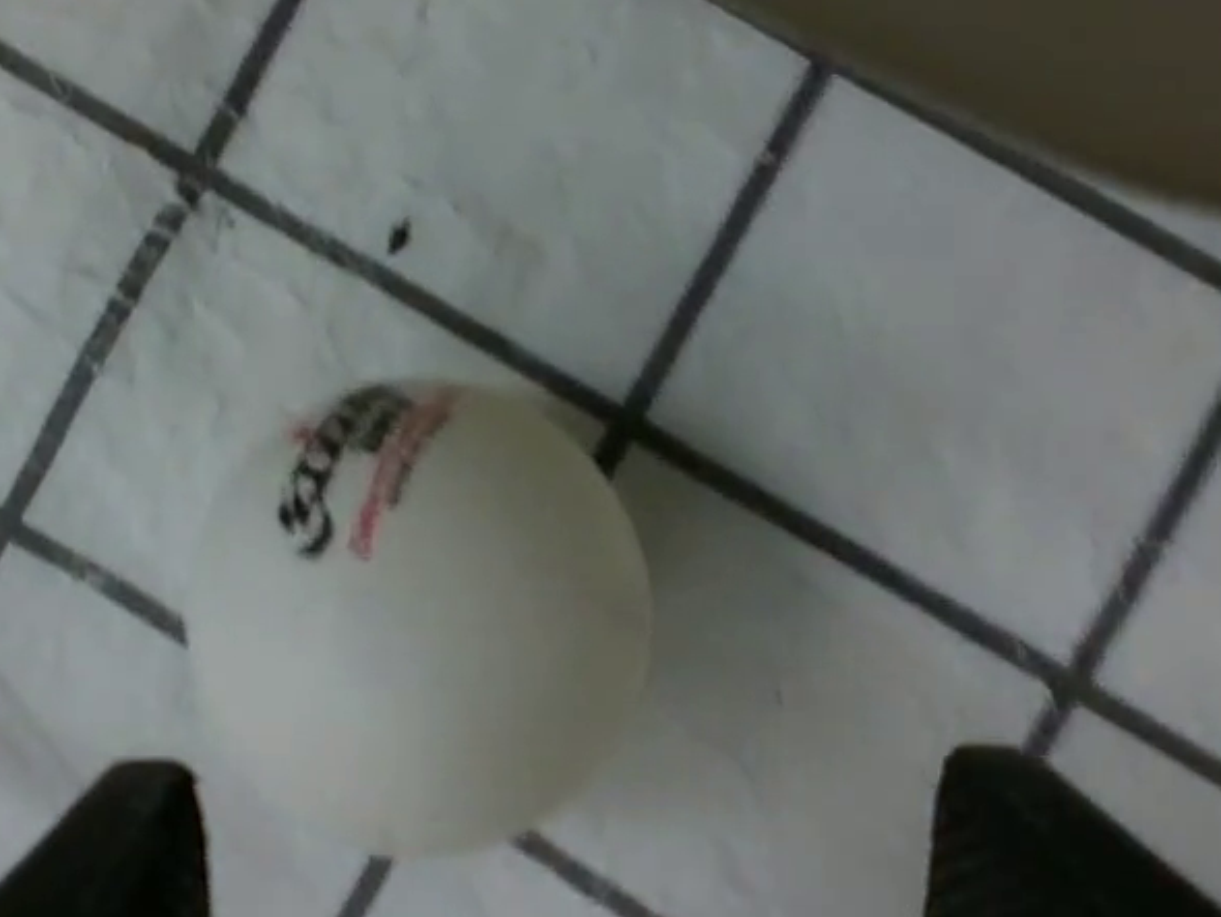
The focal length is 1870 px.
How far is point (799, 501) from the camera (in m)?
0.181
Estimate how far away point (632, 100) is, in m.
0.182
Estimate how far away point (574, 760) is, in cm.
15.8
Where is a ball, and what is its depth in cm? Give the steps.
Location: (417, 578)
Edge pixels: (219, 740), (617, 503)
Apparent span = sqrt((617 - 219)^2 + (740 - 503)^2) = 463 px
Real span: about 3.9 cm
Depth = focal length * real span / apparent span = 1870 * 3.9 / 463 = 15.8 cm
